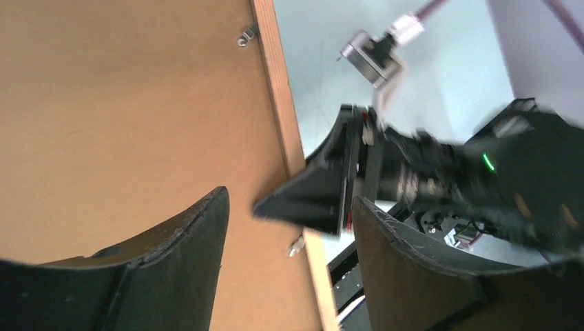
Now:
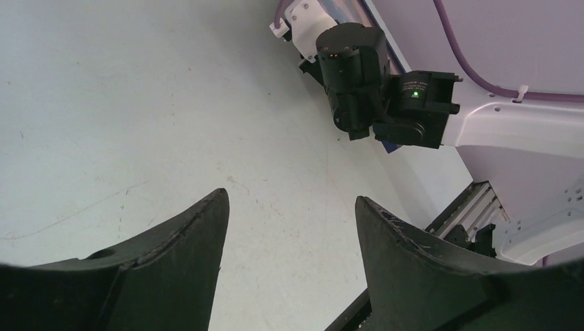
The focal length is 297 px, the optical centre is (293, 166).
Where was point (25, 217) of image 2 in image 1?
out of view
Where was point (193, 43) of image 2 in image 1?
out of view
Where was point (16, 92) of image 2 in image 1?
out of view
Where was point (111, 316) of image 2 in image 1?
on the gripper
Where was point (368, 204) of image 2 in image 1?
on the gripper
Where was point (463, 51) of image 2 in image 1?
out of view
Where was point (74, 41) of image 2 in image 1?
out of view
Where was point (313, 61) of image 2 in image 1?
out of view
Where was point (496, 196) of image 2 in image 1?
hidden
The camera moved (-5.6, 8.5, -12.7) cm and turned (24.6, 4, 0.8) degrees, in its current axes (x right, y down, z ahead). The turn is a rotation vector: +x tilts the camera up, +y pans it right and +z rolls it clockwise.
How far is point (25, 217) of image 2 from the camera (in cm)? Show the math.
Match in image 1: out of view, so can't triangulate
Estimated depth ≈ 31.6 cm
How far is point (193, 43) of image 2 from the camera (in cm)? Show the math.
Match in image 1: out of view, so can't triangulate
Estimated depth ≈ 48.7 cm
